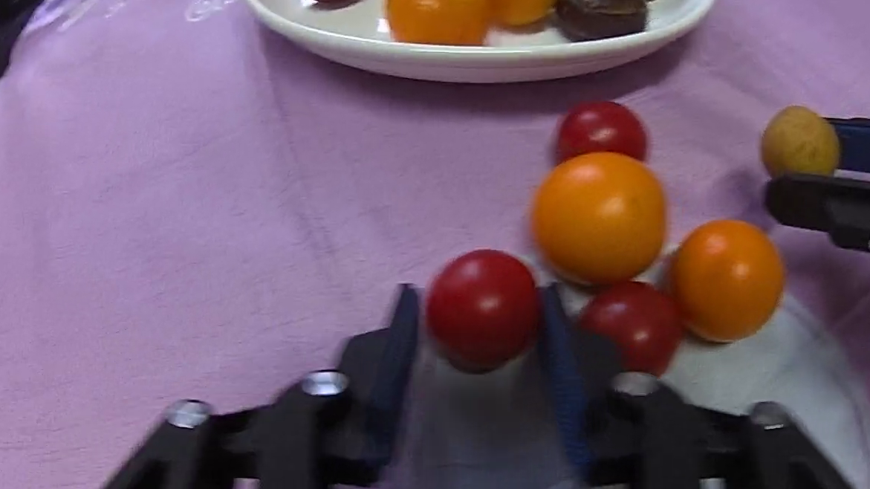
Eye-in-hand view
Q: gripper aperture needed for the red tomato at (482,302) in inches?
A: I'd estimate 1.1 in.
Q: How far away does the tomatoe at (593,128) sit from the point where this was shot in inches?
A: Close to 5.6 in.
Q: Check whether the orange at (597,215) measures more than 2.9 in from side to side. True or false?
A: false
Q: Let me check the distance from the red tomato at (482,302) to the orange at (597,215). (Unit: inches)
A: They're about 1.4 in apart.
